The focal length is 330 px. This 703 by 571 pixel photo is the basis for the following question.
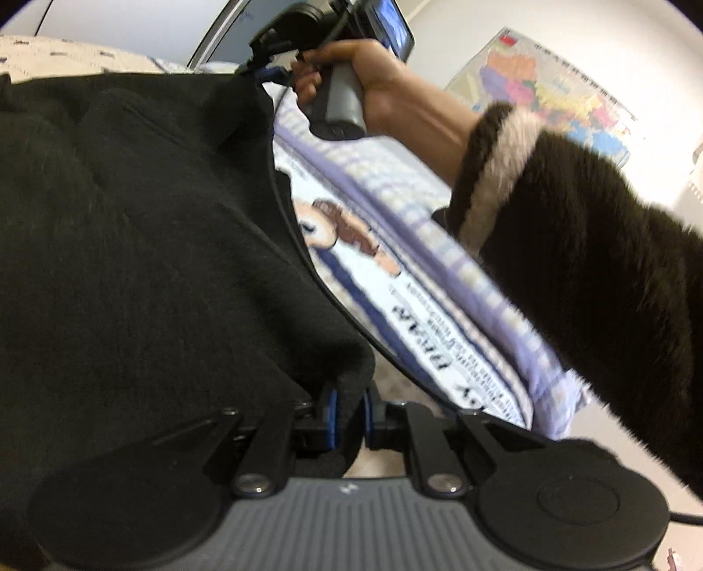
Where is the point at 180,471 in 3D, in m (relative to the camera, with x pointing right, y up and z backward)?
(-0.038, -0.036, -0.060)

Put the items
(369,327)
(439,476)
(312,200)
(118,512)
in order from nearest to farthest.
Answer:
(118,512)
(439,476)
(369,327)
(312,200)

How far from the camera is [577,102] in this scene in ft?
3.733

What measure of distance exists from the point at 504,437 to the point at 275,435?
2.56 inches

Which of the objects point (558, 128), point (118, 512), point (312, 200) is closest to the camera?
point (118, 512)

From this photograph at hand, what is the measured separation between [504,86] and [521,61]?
0.721 feet

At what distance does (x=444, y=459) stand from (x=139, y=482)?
70mm

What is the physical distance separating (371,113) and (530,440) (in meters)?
0.240

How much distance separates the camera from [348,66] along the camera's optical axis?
217 millimetres

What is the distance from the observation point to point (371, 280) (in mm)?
396

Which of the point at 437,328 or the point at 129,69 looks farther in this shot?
the point at 129,69

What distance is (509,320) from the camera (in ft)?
1.635

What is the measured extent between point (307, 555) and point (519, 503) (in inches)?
1.62

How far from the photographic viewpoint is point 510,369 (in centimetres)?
49.7

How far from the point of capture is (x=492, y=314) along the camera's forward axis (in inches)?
19.83

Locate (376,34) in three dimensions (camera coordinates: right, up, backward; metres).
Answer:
(0.025, 0.243, -0.215)

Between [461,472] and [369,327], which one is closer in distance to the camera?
[461,472]

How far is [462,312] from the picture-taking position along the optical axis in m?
0.532

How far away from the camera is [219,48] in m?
2.465

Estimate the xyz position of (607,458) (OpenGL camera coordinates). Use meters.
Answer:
(0.067, -0.039, -0.058)

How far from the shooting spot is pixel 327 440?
99 mm

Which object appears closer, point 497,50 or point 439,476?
point 439,476

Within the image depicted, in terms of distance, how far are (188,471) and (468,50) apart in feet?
7.031
